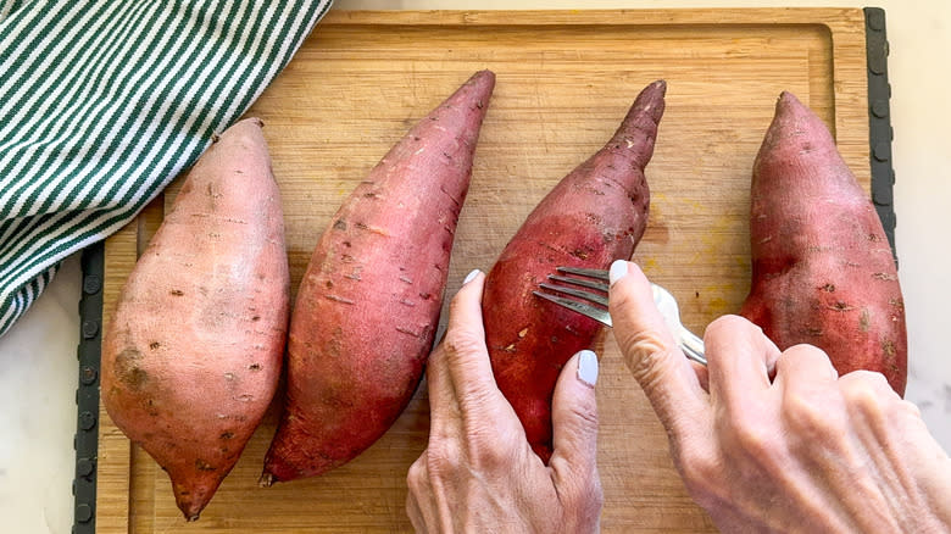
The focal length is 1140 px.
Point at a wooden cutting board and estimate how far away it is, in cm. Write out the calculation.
Position in the image: (511, 179)
Edges: (96, 502), (858, 15)
Apparent size = √((858 − 96)² + (502 − 15)²) = 904 px
True size ≈ 45.5 cm
Distance from the camera = focal length × true size ÷ apparent size = 1140 × 45.5 ÷ 904 = 57.4 cm
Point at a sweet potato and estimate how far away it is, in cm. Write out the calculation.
Position in the image: (374, 294)
Edges: (298, 477), (484, 71)
Apparent size = √((484 − 298)² + (477 − 71)²) = 447 px
True size ≈ 20.0 cm
Distance from the camera = focal length × true size ÷ apparent size = 1140 × 20.0 ÷ 447 = 51.0 cm
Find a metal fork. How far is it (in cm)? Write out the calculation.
Position in the image: (600, 305)
Edges: (549, 278), (702, 340)
Apparent size = √((702 − 549)² + (340 − 278)²) = 165 px
True size ≈ 7.1 cm
Distance from the camera = focal length × true size ÷ apparent size = 1140 × 7.1 ÷ 165 = 49.1 cm
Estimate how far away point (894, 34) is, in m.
0.597
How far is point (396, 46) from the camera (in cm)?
57.5
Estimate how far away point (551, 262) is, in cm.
50.2
